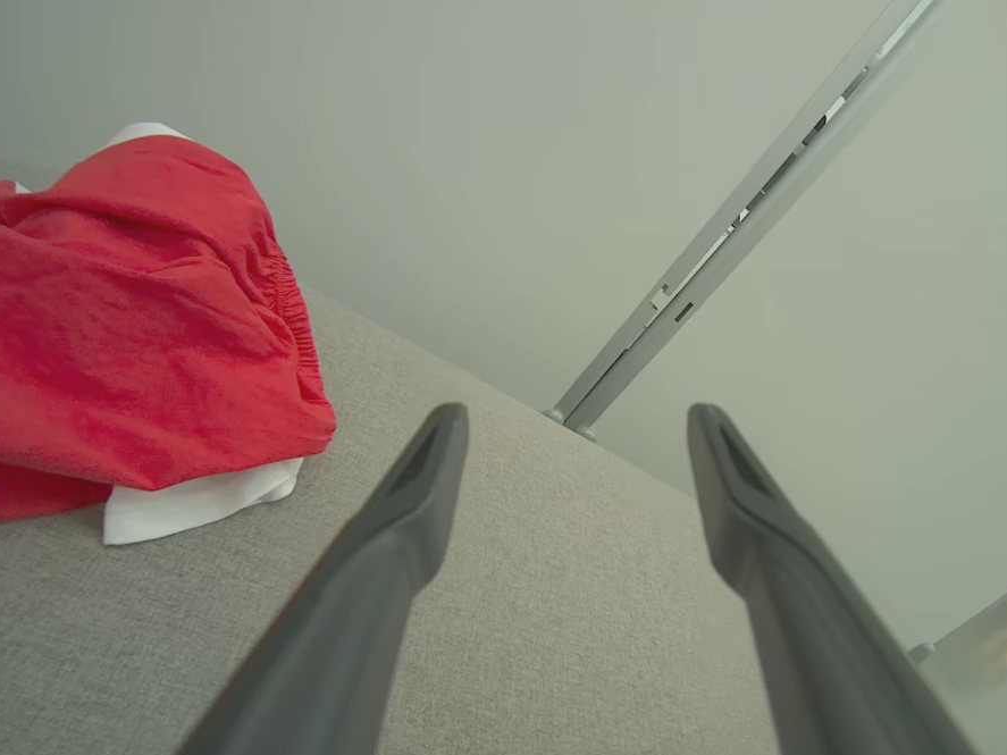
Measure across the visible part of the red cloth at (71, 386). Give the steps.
True size: about 13.3 cm
Opposite edges: (53, 186), (82, 504)
Size in the image = sqrt((82 - 53)^2 + (504 - 186)^2) = 319 px
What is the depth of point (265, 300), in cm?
28.6
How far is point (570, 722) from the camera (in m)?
0.292
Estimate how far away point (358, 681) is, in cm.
6.3
